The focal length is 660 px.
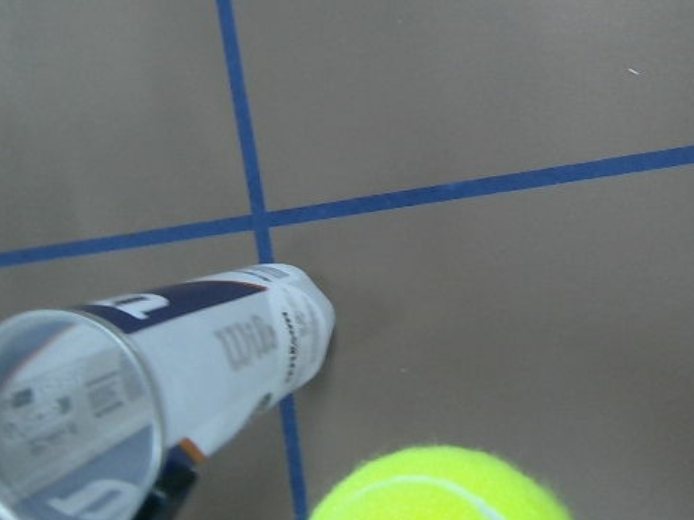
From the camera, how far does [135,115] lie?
0.446 m

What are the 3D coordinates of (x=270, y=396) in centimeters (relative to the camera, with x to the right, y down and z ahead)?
(-3.5, 6.2, 30.8)

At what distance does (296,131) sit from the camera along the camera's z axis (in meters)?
0.416

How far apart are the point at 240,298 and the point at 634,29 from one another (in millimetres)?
261

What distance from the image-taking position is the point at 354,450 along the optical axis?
0.421 m

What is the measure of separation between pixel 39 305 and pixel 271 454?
196 mm

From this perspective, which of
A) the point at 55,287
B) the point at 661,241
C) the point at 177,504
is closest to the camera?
the point at 177,504

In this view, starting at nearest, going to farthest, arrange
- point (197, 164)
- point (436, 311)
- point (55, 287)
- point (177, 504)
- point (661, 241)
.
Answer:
point (177, 504)
point (661, 241)
point (436, 311)
point (197, 164)
point (55, 287)

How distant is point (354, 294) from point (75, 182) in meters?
0.211

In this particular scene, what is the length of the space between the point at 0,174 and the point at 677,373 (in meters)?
0.462

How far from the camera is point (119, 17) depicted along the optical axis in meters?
0.444

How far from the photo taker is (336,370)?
1.380 feet

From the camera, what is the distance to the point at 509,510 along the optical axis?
13.8 centimetres

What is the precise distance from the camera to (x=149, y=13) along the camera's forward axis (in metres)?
0.438

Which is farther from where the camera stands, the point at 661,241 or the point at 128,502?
the point at 661,241

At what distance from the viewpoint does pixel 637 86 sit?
359 mm

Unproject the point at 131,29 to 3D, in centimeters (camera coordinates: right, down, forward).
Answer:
(-14.4, -15.4, 44.2)

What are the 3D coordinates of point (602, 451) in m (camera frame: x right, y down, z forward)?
(0.148, 0.111, 0.380)

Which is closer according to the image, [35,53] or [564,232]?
[564,232]

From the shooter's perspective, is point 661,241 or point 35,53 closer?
point 661,241

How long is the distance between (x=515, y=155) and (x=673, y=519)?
0.226 meters

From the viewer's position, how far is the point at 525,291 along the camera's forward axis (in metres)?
0.384

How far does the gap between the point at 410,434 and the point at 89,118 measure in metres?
0.299
